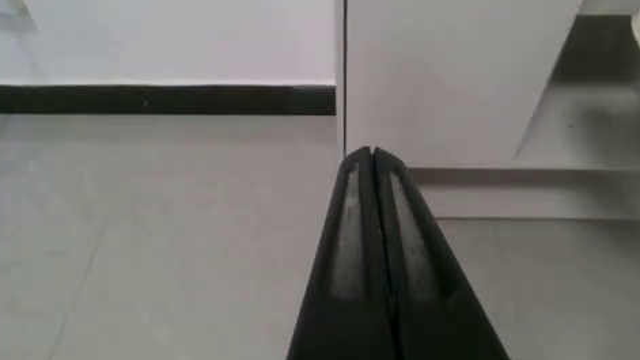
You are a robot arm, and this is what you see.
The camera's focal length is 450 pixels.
Operator: Depth reading at the surface at (311, 88)?
A: 25.7 cm
B: 43.4 cm
C: 73.3 cm
Robot: C
Operator: I need the actual distance from the surface at (287, 49) to the surface at (311, 88), not the on-screen one.
A: 7.8 cm
B: 3.6 cm
Robot: A
Operator: From the viewpoint of this shot, is the surface at (287, 49) under 100 cm away?
A: No
B: Yes
Robot: B
Operator: For this image, determine the depth of the surface at (114, 284).
A: 36.7 cm
B: 97.2 cm
C: 59.7 cm
Robot: C
Operator: How far into the scene is the surface at (315, 205), counting from the camera?
A: 122.1 cm
B: 66.2 cm
Robot: B
Operator: Compute the depth of the surface at (207, 41) in camera coordinates.
A: 316.6 cm
B: 68.2 cm
C: 189.8 cm
D: 113.8 cm
Robot: B
Operator: Depth estimate for the surface at (49, 26), please.
A: 19.1 cm
B: 67.3 cm
C: 35.8 cm
Robot: B
